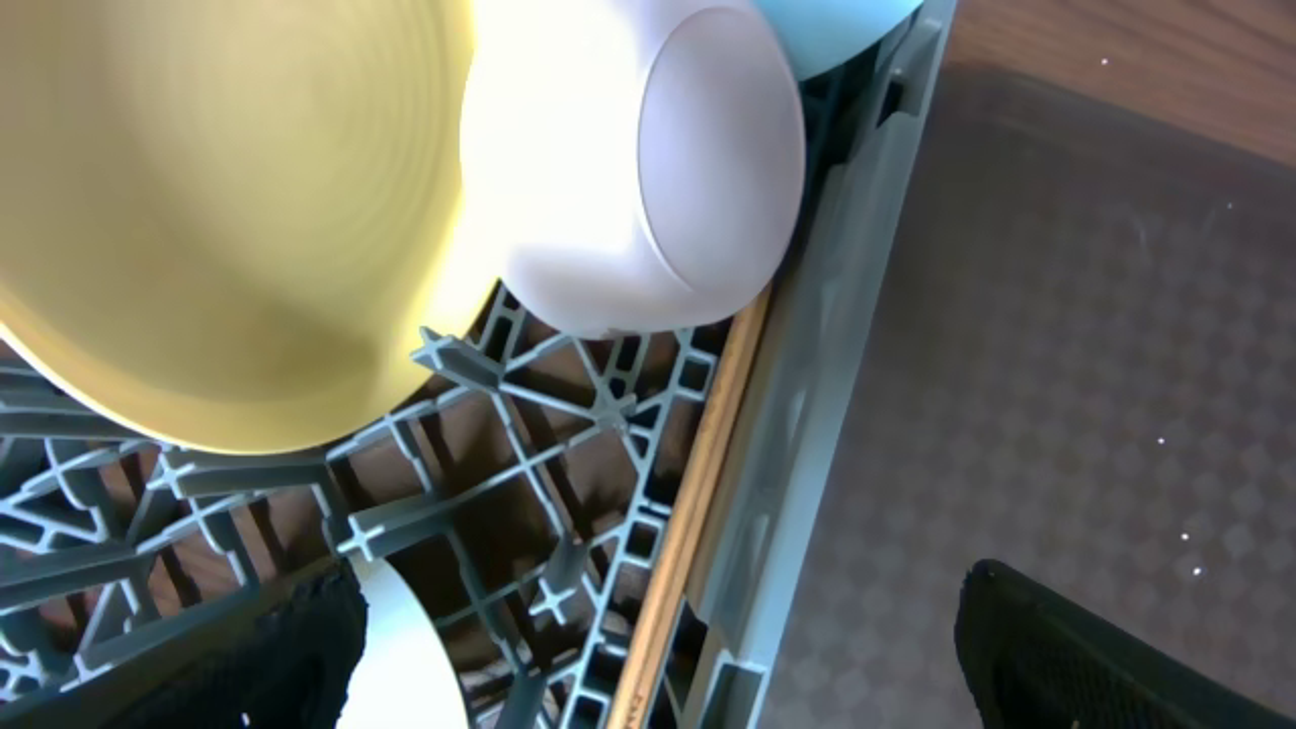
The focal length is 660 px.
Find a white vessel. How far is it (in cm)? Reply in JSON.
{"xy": [630, 163], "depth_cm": 16.3}
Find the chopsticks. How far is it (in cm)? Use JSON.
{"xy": [699, 487], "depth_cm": 24.6}
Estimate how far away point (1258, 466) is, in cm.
27.9
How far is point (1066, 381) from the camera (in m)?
0.280
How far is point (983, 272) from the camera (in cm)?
28.4
